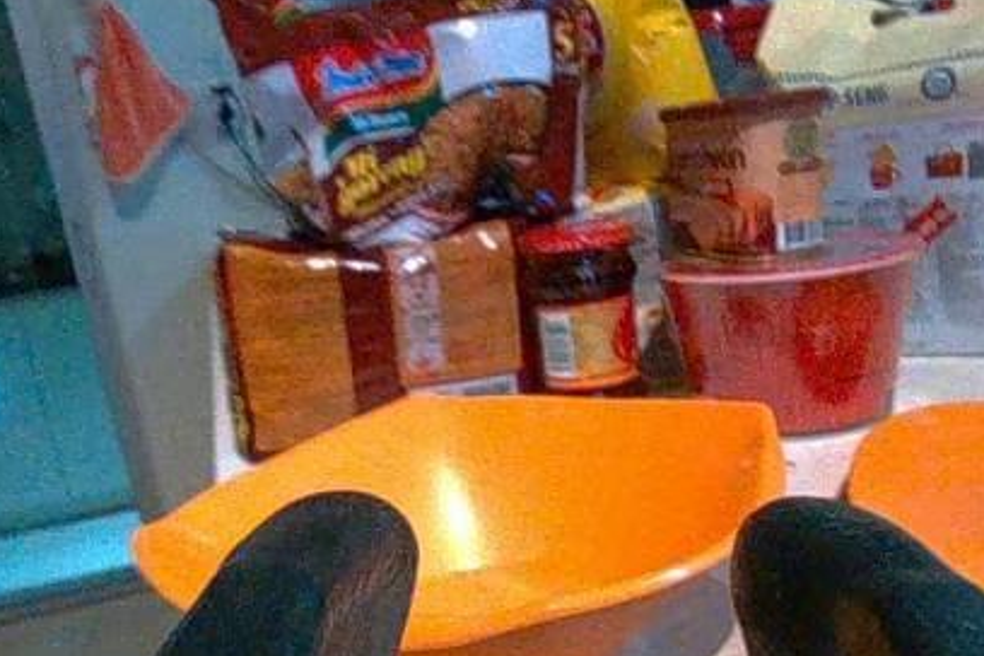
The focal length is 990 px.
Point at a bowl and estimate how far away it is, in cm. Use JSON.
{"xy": [789, 334], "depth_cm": 46.1}
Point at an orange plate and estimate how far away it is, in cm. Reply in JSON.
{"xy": [560, 512], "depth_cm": 37.1}
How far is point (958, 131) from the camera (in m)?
0.522
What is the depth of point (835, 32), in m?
0.567
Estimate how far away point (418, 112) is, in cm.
52.2
